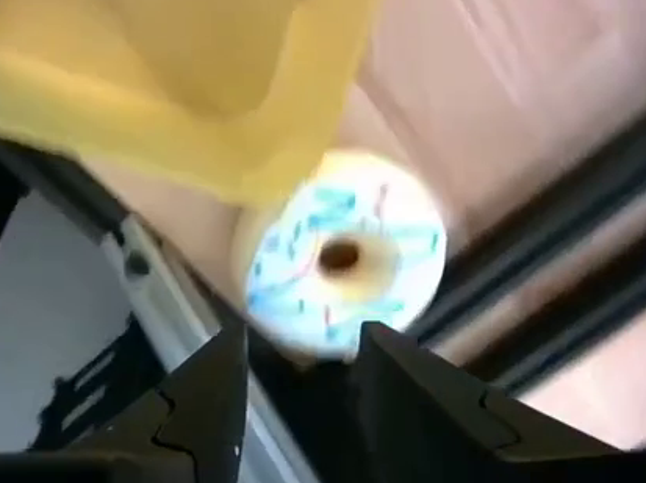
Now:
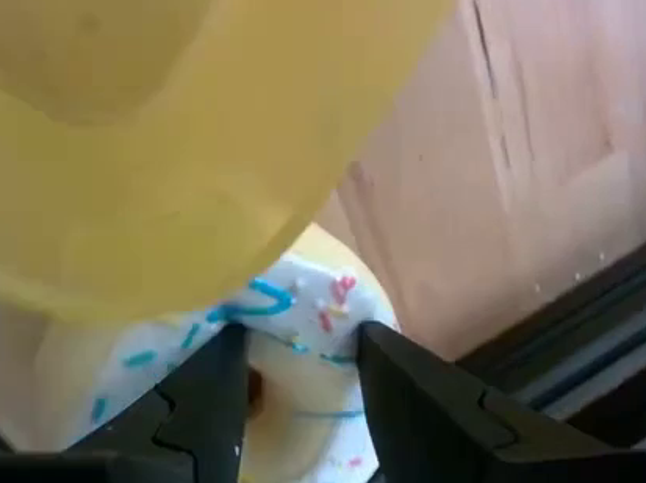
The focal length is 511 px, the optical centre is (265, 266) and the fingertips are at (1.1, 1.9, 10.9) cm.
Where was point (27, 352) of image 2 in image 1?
[230, 232]
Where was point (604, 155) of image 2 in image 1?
[597, 35]
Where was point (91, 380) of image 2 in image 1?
[254, 253]
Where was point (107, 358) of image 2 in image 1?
[262, 238]
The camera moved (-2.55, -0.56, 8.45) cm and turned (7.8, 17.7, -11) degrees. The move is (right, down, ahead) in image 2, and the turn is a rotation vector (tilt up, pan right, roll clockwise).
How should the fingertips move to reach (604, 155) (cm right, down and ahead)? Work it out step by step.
In image 1: (597, 35)
Lens distortion: small
Without the rotation = (597, 35) rotated by (-7.8, -17.7, 11) degrees = (421, 181)
Shift in x = 421 - 604 = -183 px
Pixels from centre = 421 - 265 = 156 px
Depth = (focal length * move right - pixels from centre * move ahead) / shift = (511 * (-2.55) - 156 * 8.45) / (-183) = (-1303.05 - 1318.2) / (-183) = -2621.25 / (-183) = 14.3 cm
Right of the camera = (x - centre x) * depth / focal length = (604 - 265) * 14.3 / 511 = 9.5 cm
Down from the camera = (y - centre y) * depth / focal length = (155 - 266) * 14.3 / 511 = -3.1 cm
Offset = (right, down, depth) - fingertips = (9.5, -3.1, 14.3) - (1.1, 1.9, 10.9) = (8.4, -5.0, 3.4) cm
Is that point where the fingertips would close? no
